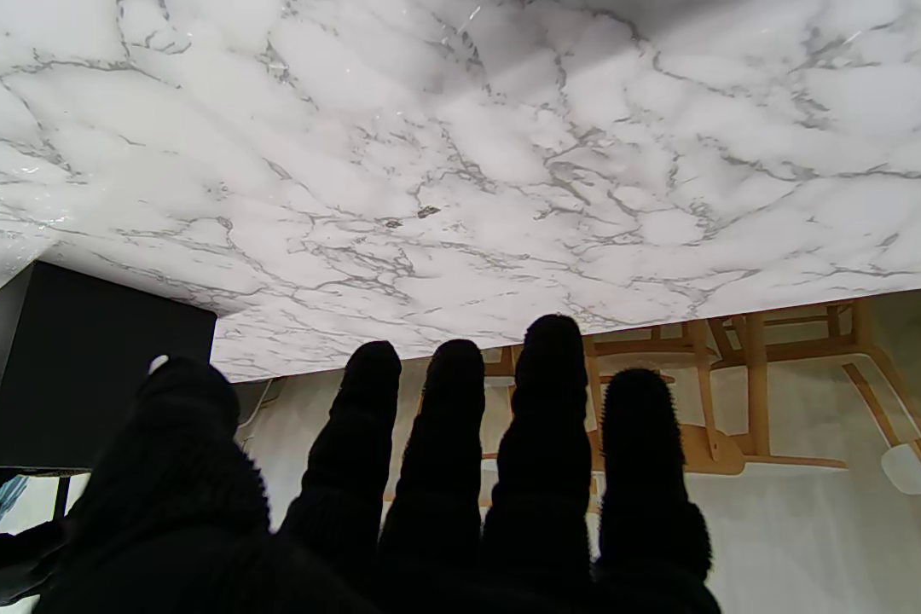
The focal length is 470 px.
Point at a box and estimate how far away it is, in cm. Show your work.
Pixel: (76, 366)
Opposite edges: (57, 471), (112, 283)
Span in the image = sqrt((112 - 57)**2 + (471 - 283)**2) = 196 px
True span ~ 14.7 cm
Distance = focal length * true span / span in the image = 470 * 14.7 / 196 = 35.2 cm
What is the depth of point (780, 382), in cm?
53.2
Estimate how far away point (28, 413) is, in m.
0.327
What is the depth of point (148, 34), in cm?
15.6
